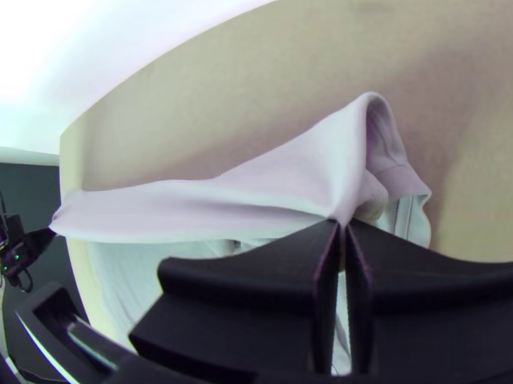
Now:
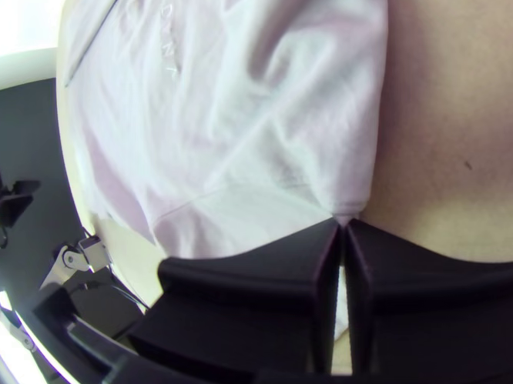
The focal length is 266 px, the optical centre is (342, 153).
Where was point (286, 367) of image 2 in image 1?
on the gripper
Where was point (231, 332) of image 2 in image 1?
on the gripper
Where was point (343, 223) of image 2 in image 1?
on the gripper
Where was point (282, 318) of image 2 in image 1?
on the gripper
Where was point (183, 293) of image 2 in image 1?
on the gripper
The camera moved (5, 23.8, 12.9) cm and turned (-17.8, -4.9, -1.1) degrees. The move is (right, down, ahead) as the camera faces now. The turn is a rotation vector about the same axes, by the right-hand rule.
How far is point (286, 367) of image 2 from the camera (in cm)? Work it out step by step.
In image 1: it moves with the camera, so can't triangulate
Depth ≈ 2.6 cm
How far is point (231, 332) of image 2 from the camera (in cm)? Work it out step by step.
In image 1: it moves with the camera, so can't triangulate
Depth ≈ 3.1 cm
